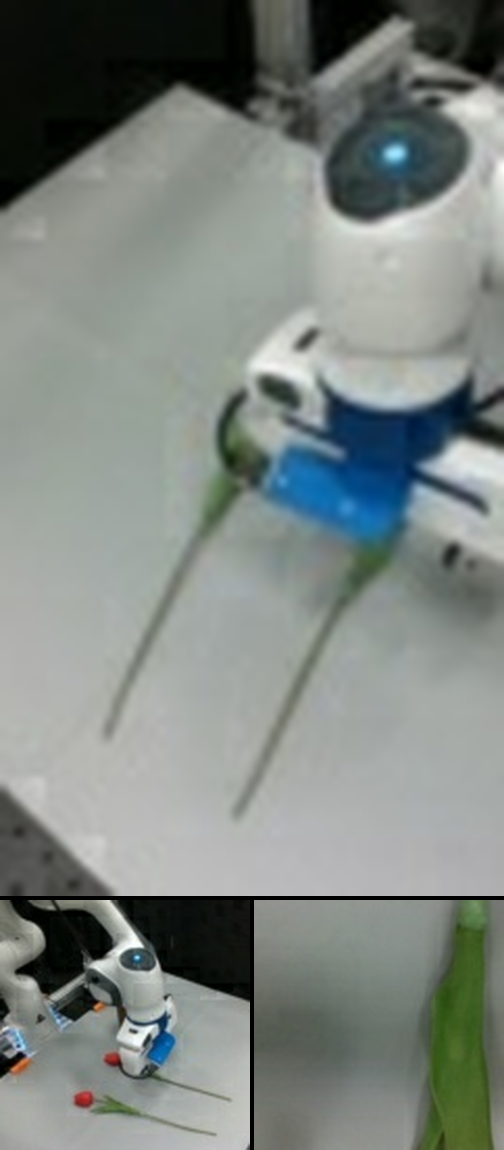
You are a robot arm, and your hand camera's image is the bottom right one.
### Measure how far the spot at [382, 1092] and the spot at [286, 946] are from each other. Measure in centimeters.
6.4 cm

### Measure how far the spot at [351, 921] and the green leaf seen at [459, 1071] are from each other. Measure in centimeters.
6.0 cm

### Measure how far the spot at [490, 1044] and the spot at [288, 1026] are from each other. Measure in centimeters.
7.5 cm

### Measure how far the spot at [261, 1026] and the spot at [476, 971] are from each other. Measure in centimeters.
7.8 cm

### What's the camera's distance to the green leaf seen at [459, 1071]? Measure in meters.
0.102 m

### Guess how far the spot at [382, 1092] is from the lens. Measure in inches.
4.9 in

